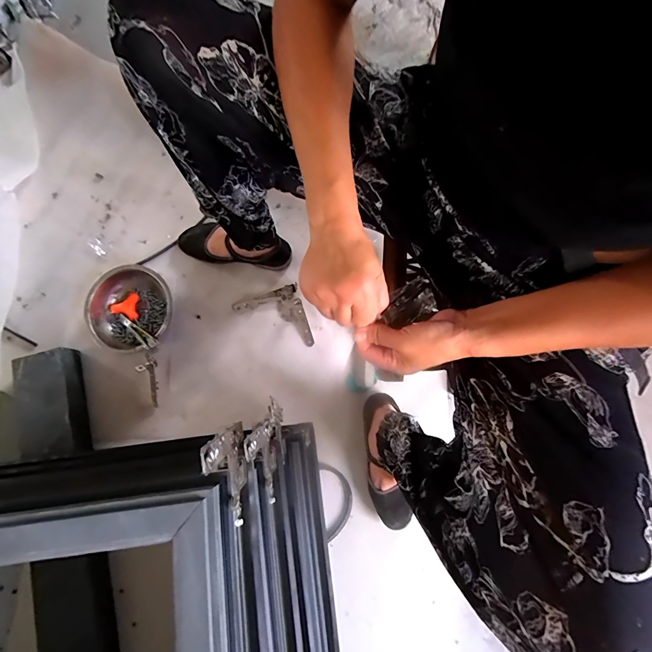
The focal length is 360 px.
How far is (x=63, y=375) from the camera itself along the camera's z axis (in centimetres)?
72.5

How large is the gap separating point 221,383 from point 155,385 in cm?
12.9

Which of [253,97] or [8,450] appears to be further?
[8,450]

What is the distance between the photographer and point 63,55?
0.883m

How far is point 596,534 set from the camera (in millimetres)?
279

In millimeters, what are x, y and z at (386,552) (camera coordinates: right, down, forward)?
(118, 445, 699)

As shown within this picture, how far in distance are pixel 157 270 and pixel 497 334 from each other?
0.750 m

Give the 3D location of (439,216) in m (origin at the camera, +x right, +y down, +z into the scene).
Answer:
(0.124, -0.120, 0.390)

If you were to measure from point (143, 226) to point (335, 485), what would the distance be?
0.733 m

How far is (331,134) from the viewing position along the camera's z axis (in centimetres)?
35.1

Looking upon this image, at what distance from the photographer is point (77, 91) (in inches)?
34.45

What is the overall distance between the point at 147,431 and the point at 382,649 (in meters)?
0.612

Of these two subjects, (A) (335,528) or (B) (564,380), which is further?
(A) (335,528)

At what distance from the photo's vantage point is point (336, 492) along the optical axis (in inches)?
28.35

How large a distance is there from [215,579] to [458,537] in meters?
0.246

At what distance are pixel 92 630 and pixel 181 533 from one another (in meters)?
0.618

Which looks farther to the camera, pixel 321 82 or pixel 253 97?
pixel 253 97

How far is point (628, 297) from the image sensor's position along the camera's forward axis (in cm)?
30.4

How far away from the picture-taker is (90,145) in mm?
874

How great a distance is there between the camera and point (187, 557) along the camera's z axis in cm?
31.0

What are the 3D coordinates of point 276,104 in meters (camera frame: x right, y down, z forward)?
(-0.053, -0.237, 0.381)
